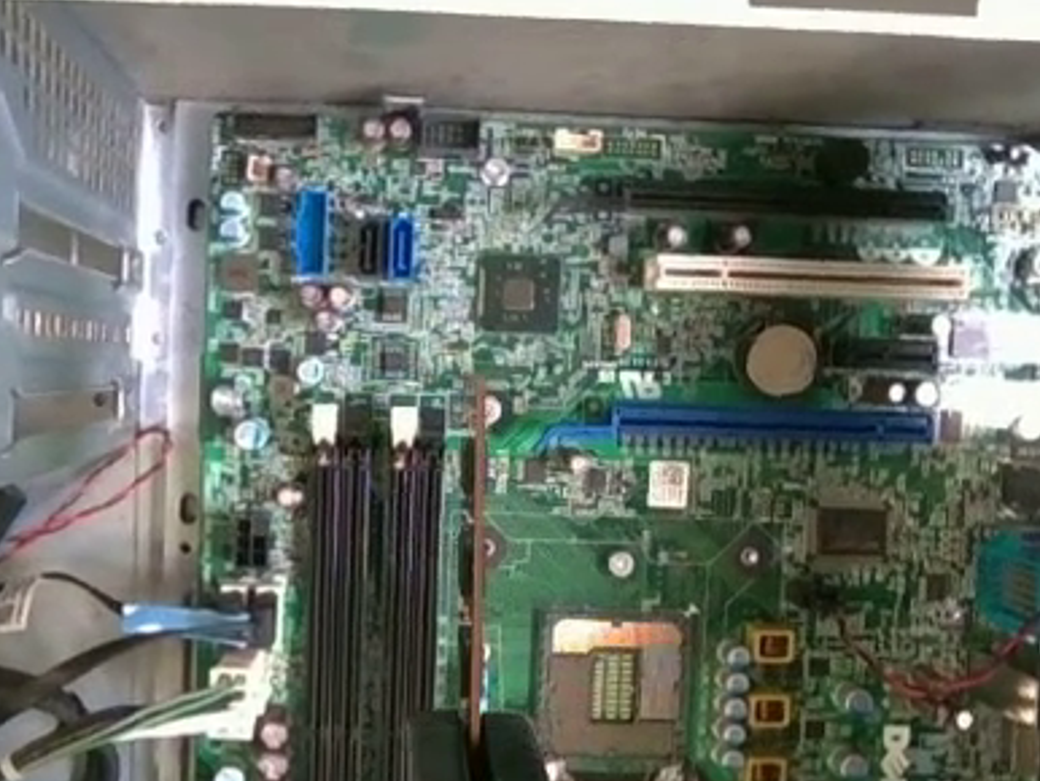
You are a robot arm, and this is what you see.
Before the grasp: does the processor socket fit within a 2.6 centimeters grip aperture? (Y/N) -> N
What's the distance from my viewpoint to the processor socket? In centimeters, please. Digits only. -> 30.6
